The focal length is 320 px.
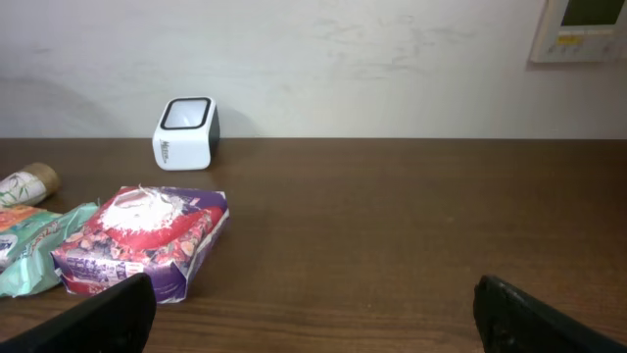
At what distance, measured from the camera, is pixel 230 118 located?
0.625 meters

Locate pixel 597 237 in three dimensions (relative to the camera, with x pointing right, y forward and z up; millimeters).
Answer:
(329, 362, -72)

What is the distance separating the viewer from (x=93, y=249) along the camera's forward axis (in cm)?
28.1

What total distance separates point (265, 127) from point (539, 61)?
497mm

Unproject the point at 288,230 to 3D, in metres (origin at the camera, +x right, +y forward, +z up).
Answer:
(-0.027, 0.386, -0.067)

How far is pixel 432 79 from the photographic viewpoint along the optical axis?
566 mm

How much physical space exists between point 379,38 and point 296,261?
0.402 m

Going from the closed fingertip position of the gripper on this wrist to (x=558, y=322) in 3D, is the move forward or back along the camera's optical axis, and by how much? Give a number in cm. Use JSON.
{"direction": "back", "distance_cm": 3.0}

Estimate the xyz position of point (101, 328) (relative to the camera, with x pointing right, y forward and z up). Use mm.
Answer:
(-49, 74, -36)

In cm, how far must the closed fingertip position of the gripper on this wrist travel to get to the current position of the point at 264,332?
20.4

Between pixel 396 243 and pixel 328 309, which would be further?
pixel 396 243

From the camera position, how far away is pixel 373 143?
0.602 m

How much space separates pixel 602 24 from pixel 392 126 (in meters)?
0.356

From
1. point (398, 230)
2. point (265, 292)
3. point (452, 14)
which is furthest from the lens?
point (452, 14)

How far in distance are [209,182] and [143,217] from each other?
0.188 metres

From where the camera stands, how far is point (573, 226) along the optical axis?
380 mm

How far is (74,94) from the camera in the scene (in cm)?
62.0

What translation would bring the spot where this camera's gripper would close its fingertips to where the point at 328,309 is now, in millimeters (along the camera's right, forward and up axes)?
(17, 192, -87)

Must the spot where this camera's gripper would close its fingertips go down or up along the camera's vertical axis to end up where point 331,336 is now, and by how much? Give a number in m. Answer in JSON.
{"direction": "down", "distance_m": 0.100}

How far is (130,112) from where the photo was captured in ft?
2.074

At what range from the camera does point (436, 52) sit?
54.3 centimetres

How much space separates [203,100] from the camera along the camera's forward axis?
56.3 cm

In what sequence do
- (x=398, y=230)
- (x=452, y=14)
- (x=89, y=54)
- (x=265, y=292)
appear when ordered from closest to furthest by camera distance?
(x=265, y=292), (x=398, y=230), (x=452, y=14), (x=89, y=54)

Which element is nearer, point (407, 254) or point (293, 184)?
point (407, 254)

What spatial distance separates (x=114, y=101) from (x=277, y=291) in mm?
541

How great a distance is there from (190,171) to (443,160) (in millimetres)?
424

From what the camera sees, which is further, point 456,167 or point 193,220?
point 456,167
